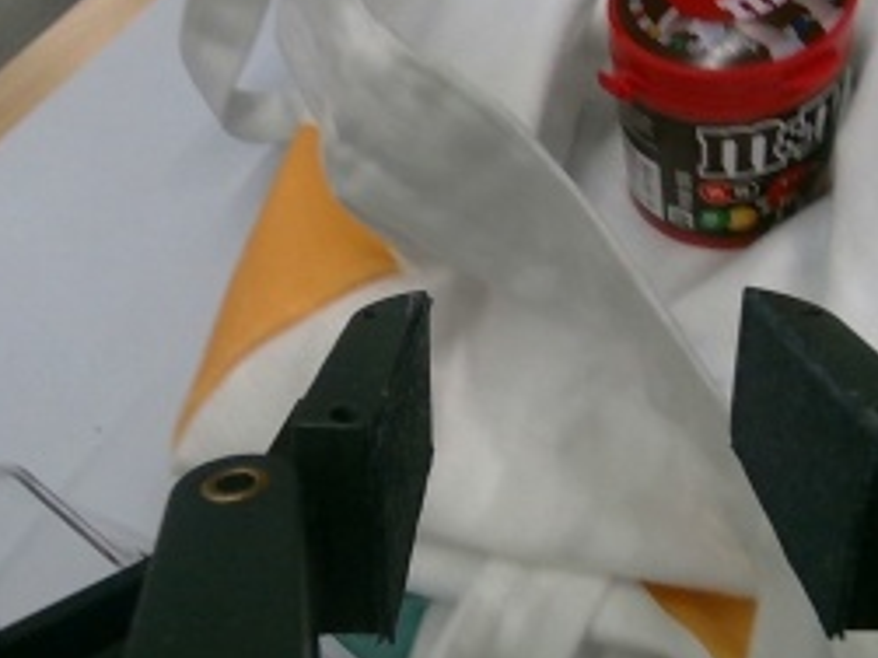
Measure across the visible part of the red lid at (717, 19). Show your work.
Real size ≈ 6.0 cm
Opposite edges: (610, 19), (851, 19)
Size in the image = 851 - 610 = 241 px
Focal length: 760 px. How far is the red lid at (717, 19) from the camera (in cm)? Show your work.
Depth = focal length * real size / size in the image = 760 * 6.0 / 241 = 18.9 cm
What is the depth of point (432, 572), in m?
0.165
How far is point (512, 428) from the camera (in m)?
0.168
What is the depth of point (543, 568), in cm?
15.9
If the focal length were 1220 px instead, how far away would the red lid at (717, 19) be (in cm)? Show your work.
Depth = focal length * real size / size in the image = 1220 * 6.0 / 241 = 30.4 cm
